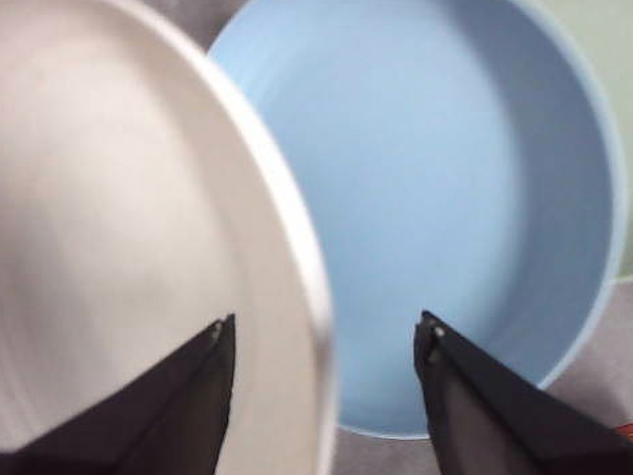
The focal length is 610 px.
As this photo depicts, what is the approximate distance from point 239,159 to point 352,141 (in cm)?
11.4

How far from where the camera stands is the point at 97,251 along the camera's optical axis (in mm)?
215

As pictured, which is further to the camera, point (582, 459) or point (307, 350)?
point (307, 350)

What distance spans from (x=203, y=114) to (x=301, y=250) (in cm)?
5.0

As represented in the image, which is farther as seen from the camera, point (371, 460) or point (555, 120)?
point (371, 460)

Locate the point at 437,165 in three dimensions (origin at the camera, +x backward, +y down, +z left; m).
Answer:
(-0.251, -0.030, -0.050)

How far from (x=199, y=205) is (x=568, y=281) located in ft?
0.425

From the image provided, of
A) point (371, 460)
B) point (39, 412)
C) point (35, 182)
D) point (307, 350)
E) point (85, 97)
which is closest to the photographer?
point (307, 350)

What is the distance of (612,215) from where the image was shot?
0.651ft

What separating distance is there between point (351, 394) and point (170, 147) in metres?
0.138

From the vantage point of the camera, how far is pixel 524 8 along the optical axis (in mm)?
207

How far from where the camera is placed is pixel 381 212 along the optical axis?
0.869ft

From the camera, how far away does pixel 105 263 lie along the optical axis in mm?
215

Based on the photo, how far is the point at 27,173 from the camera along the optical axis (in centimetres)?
21.9

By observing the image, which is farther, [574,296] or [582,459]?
[574,296]

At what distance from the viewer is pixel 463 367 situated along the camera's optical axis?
10.3 centimetres

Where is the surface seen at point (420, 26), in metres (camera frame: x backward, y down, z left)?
(-0.244, -0.086, -0.042)

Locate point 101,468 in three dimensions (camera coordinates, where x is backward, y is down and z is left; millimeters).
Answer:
(-74, 27, 25)

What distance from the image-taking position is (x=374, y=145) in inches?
10.38

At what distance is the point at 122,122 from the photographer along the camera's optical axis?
0.193 m

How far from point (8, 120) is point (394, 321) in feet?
0.548

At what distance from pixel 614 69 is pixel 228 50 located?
0.207 meters

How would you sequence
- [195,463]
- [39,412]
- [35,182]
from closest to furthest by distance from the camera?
[195,463] < [35,182] < [39,412]
